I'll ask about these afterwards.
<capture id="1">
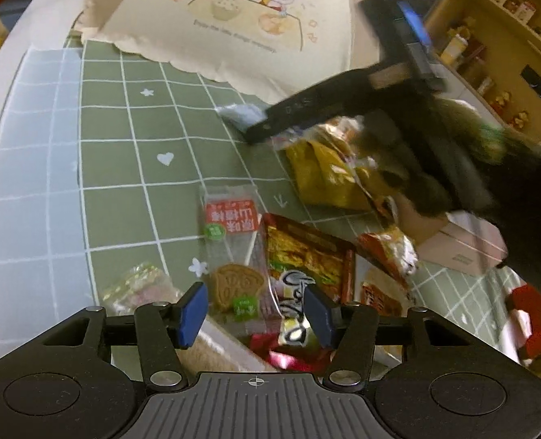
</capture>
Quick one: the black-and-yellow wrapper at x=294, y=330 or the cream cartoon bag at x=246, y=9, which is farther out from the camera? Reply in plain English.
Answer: The cream cartoon bag is further away.
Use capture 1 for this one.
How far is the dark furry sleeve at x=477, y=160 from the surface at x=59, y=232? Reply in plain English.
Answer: Somewhere around 0.31 m.
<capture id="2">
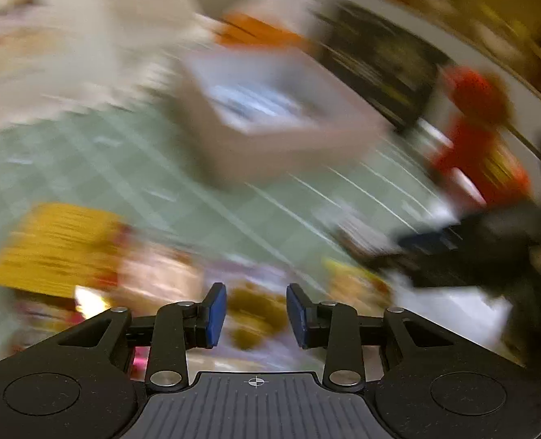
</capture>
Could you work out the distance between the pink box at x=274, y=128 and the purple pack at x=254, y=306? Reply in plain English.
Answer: My estimate is 0.15 m.
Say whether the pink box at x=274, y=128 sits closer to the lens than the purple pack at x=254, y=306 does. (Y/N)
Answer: N
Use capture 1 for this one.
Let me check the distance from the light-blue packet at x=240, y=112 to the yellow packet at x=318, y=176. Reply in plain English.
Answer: Best guess: 0.12 m.
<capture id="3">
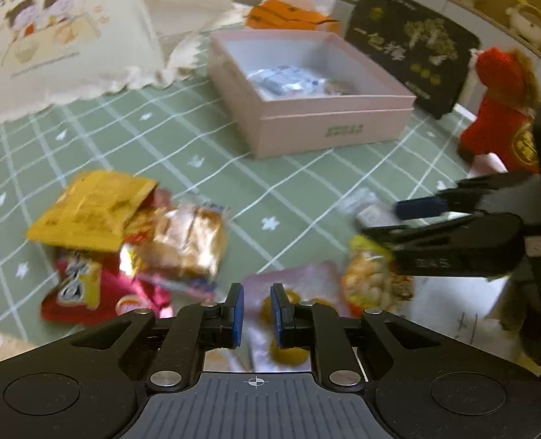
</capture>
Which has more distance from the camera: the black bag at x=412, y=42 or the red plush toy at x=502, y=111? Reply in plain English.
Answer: Looks like the black bag.
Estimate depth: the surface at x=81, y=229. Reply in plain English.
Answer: The depth is 0.18 m.
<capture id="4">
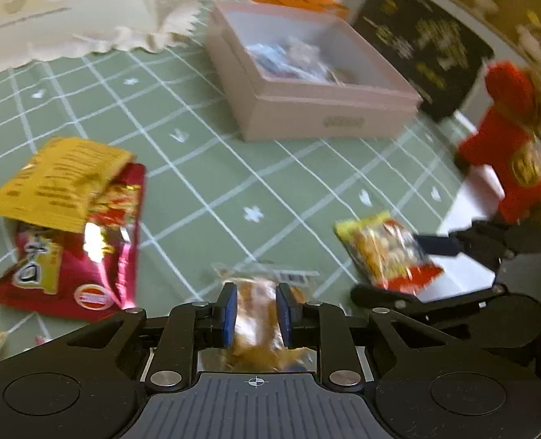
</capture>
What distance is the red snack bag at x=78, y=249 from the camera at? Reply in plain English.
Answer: 0.16 m.
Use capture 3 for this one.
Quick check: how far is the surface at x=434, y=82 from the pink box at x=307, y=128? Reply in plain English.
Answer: About 0.28 m, straight-line.
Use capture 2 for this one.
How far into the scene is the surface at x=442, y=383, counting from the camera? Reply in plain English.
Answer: I'd say 0.05 m.
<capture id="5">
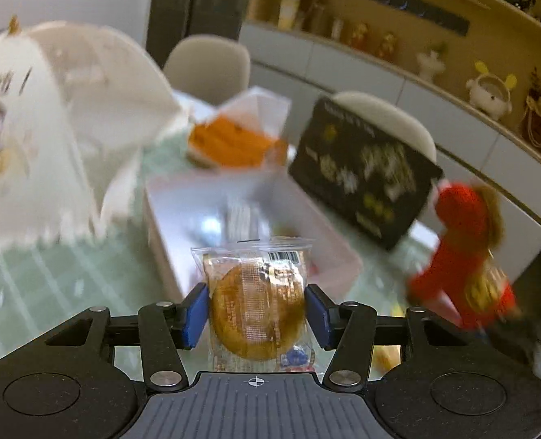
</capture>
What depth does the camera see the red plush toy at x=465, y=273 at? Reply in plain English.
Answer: 0.33 m.
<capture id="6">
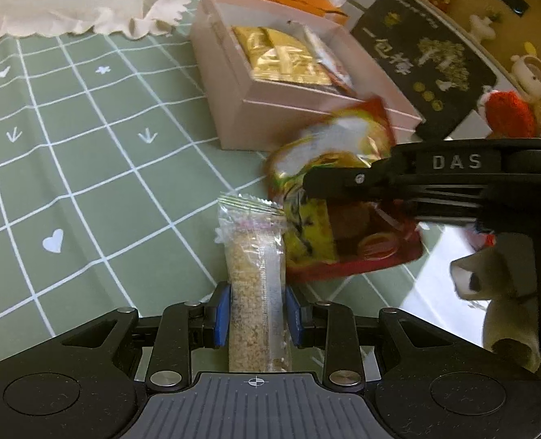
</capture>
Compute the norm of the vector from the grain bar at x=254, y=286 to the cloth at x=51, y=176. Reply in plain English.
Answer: roughly 0.15 m
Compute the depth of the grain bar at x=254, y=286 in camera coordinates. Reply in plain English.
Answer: Approximately 0.14 m.
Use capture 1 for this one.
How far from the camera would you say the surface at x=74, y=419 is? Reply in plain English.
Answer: 0.04 m or so.
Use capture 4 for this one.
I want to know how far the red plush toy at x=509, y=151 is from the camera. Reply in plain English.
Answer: I'd say 0.30 m.
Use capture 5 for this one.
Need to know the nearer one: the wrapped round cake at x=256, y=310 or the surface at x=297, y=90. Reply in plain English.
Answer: The nearer one is the wrapped round cake at x=256, y=310.
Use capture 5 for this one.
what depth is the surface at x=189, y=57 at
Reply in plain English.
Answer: Depth: 1.03 m.
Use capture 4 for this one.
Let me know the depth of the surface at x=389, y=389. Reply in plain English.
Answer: Around 0.06 m.
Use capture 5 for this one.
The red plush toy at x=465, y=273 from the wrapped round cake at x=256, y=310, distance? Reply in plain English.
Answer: Looks like 0.32 m.
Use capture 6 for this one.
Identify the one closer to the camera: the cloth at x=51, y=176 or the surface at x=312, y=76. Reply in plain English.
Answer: The nearer one is the cloth at x=51, y=176.
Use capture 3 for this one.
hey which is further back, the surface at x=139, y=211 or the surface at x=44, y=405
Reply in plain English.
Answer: The surface at x=139, y=211 sits farther back.
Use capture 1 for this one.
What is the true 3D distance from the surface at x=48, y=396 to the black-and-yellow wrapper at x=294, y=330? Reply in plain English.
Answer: It's about 0.16 m.
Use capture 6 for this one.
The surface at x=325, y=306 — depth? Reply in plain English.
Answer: Roughly 0.10 m from the viewpoint.
